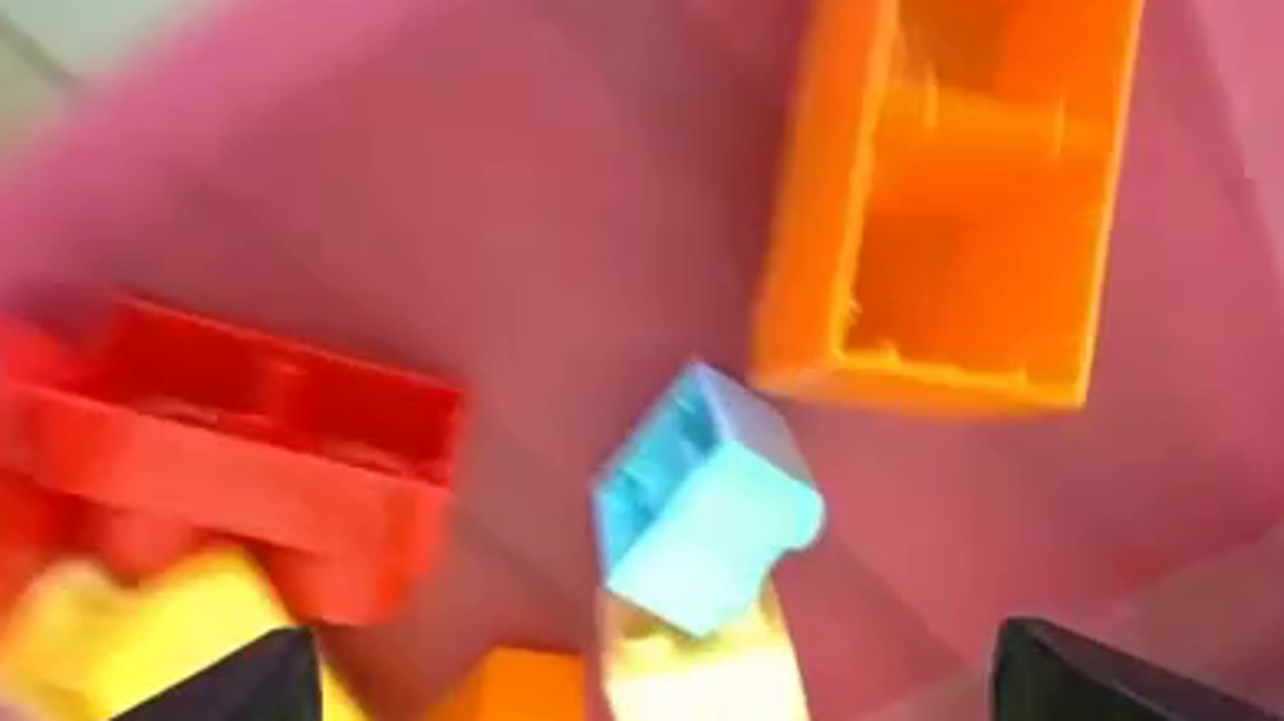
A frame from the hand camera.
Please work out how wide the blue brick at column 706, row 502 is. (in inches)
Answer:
1.6 inches wide.
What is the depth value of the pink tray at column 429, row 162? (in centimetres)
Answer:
Maybe 17.3 centimetres.
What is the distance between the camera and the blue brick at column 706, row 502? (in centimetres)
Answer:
It's 16.5 centimetres away.
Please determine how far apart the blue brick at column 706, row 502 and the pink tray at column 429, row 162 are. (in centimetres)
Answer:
Just about 7.0 centimetres.
